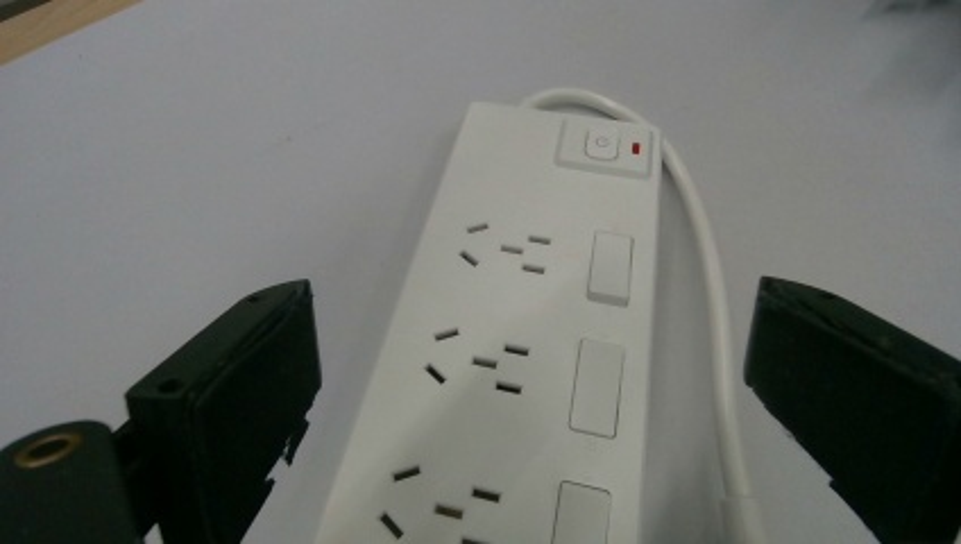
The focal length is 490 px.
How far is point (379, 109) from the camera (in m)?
0.254
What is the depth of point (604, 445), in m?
0.142
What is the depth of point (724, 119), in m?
0.244
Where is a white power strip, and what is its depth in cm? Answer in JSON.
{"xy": [495, 452], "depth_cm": 14.2}
